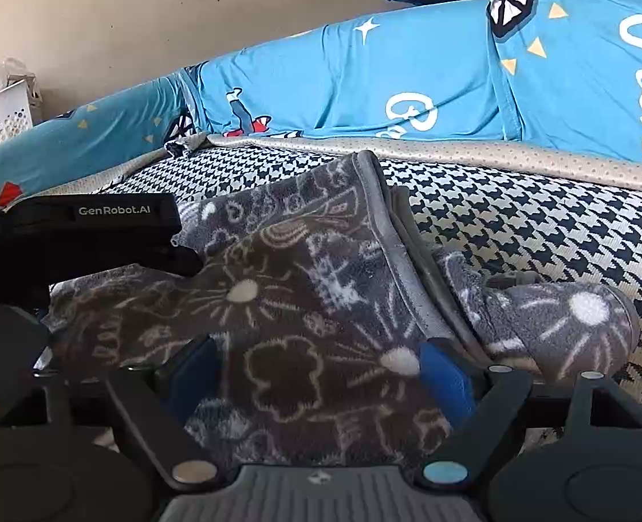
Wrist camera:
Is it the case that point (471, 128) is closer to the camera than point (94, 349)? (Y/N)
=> N
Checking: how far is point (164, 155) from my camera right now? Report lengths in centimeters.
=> 79.1 centimetres
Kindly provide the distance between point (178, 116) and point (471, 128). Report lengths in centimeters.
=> 65.7 centimetres
